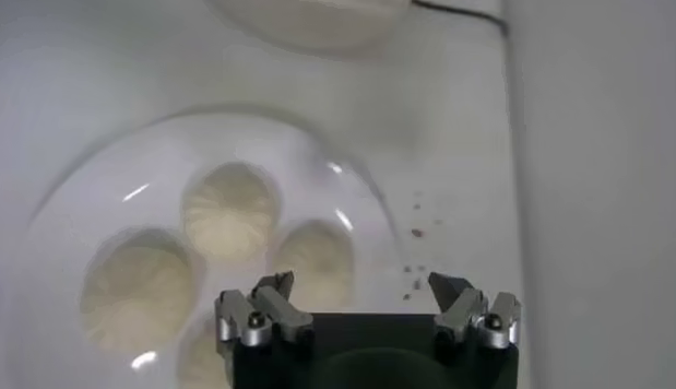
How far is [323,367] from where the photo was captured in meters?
0.13

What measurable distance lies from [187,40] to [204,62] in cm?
2.6

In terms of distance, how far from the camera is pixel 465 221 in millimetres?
394

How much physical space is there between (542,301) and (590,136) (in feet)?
0.66

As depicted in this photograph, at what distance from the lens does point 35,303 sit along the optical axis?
27.4 cm

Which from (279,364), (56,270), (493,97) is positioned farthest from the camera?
(493,97)

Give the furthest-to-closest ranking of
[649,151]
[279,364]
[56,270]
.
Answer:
[649,151] > [56,270] > [279,364]

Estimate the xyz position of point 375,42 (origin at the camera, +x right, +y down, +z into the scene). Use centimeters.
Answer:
(4.1, -16.9, 39.6)

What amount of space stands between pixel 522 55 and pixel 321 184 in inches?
12.74

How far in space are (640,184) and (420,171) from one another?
22.8 cm

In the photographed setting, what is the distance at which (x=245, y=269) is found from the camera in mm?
322

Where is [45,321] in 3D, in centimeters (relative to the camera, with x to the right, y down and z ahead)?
(-22.1, 9.6, 27.2)

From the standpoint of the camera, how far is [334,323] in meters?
0.16

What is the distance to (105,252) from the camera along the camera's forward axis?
0.942 feet

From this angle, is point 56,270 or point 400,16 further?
point 400,16

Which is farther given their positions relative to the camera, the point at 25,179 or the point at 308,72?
the point at 308,72

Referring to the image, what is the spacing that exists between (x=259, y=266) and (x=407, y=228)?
155 mm

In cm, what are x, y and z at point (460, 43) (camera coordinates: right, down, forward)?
(14.8, -18.3, 42.8)

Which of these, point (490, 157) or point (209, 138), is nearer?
point (209, 138)

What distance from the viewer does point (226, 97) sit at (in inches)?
13.47

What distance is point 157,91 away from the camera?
1.074 feet

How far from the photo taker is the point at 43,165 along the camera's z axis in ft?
0.97

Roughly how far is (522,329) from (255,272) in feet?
1.00
